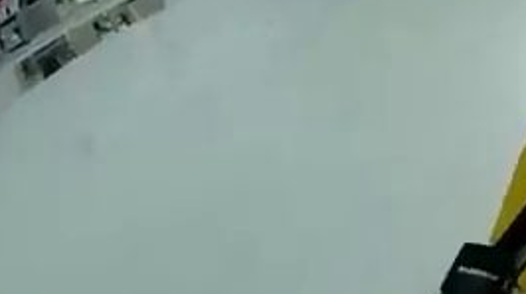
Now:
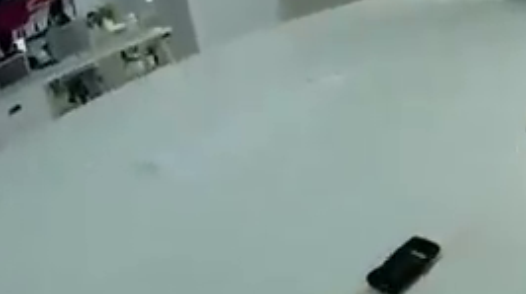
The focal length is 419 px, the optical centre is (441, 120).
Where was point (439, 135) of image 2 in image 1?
[419, 83]
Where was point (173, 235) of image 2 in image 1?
[104, 236]
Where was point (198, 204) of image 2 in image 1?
[133, 192]
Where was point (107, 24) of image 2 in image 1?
out of view
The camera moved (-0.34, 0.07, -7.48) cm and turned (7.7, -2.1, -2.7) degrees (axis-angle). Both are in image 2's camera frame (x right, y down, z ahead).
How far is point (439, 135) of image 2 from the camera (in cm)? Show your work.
In image 1: (419, 83)
Lens distortion: small
With the camera's turn undone = (419, 83) rotated by (-7.7, 2.1, 2.7) degrees = (435, 139)
Shift in x = 435 - 439 = -4 px, too small to triangulate
Depth by eye ≈ 37.2 cm
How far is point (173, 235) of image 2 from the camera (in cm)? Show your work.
In image 1: (104, 236)
Lens distortion: too large to triangulate
Depth by eye ≈ 26.4 cm
